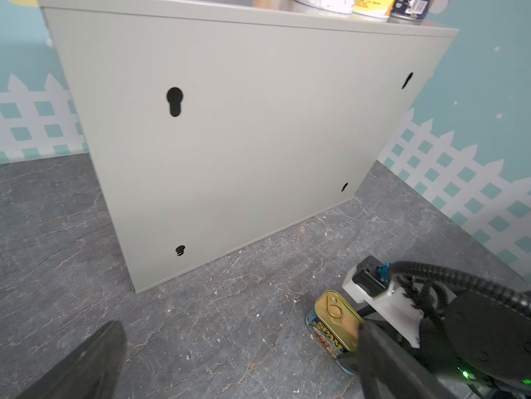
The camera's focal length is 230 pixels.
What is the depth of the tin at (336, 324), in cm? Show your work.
Physical size: about 7.0 cm
Endpoints: (317, 340), (354, 310)
Apparent size = sqrt((354 - 317)^2 + (340 - 310)^2) = 48 px
Distance from the camera = focal length * physical size / apparent size = 230 * 7.0 / 48 = 33.5 cm
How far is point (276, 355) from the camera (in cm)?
34.4
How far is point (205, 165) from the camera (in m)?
0.268
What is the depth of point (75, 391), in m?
0.069
